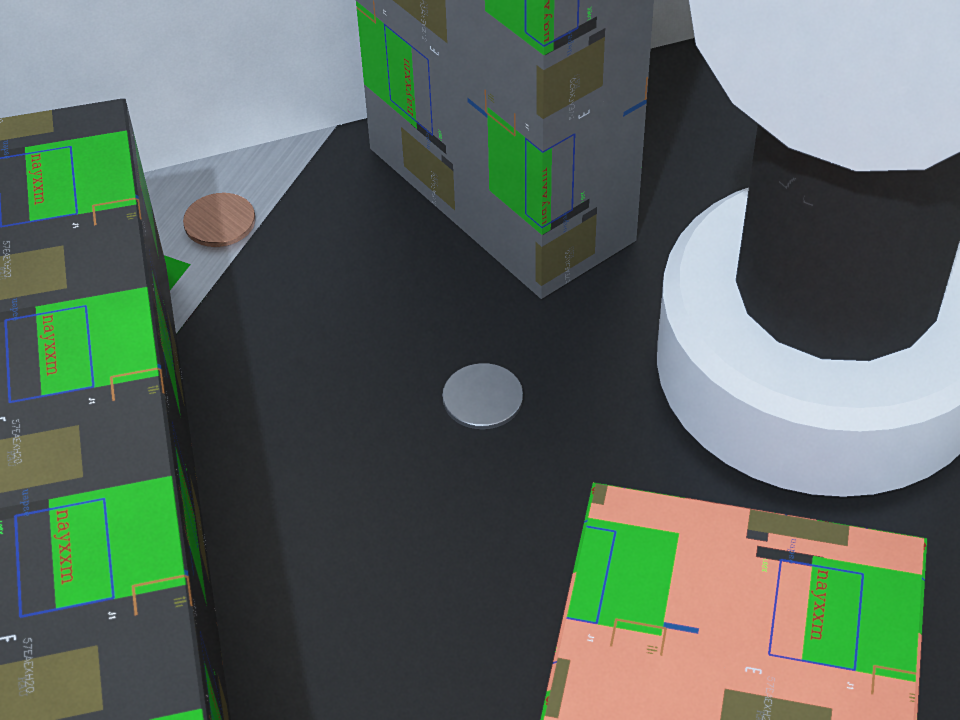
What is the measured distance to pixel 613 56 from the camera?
0.416 m

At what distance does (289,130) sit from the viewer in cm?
51.0

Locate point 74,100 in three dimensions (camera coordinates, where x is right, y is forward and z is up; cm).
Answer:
(-11.8, 47.4, 7.6)

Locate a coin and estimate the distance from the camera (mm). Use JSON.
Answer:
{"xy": [219, 219], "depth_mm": 485}

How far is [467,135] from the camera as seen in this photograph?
450 mm

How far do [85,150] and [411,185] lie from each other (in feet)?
0.379

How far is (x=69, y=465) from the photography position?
0.348m

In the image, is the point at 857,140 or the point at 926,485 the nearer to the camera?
the point at 857,140

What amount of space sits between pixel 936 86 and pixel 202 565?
0.643 ft

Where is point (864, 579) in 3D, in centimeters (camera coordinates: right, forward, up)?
(8.6, 36.5, -4.9)

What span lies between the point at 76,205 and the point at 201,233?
83 mm

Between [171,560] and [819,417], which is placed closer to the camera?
[171,560]

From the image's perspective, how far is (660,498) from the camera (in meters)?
0.381

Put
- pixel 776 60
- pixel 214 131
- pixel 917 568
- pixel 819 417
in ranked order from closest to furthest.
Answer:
1. pixel 776 60
2. pixel 917 568
3. pixel 819 417
4. pixel 214 131

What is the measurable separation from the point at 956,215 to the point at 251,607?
193 millimetres

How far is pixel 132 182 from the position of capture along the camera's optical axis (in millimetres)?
405

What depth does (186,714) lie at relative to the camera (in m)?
0.309

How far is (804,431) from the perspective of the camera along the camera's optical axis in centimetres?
39.6
